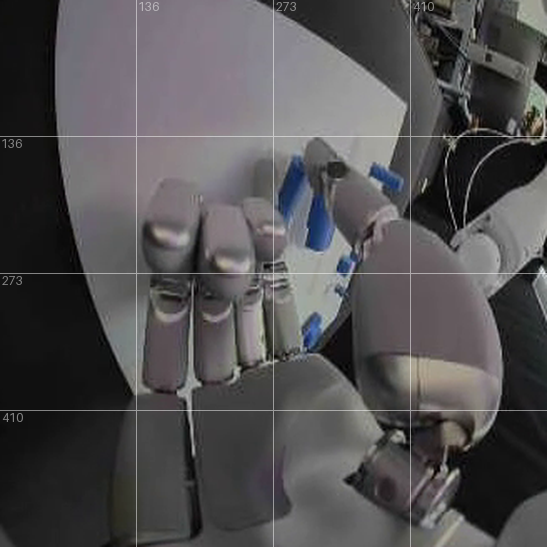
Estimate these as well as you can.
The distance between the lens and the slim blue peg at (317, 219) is 17 cm.
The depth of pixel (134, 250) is 10 cm.
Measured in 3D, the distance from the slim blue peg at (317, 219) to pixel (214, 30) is 13 cm.
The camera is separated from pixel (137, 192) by 9 cm.
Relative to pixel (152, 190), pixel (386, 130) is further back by 14 cm.
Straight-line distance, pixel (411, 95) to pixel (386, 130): 11 cm.
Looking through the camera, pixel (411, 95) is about 26 cm away.
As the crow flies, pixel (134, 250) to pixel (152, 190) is 3 cm.
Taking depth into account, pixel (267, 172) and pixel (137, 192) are 8 cm apart.
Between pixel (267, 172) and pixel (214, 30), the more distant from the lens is pixel (267, 172).
